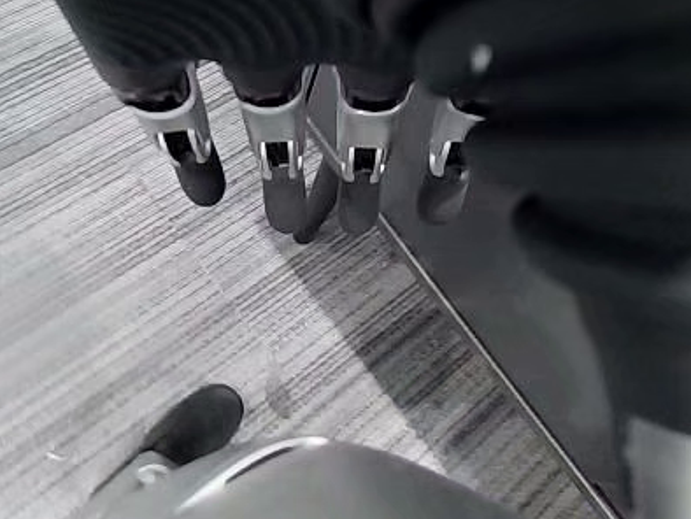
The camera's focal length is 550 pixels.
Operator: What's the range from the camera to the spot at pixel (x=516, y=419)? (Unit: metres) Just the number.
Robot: 0.653
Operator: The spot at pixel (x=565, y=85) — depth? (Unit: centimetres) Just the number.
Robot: 5.1
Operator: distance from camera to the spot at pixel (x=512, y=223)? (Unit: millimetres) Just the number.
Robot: 75
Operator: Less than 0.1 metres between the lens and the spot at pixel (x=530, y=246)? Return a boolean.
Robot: true
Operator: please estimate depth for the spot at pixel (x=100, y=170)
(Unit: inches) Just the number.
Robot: 23.9
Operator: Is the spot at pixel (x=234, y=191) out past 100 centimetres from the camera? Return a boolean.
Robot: false
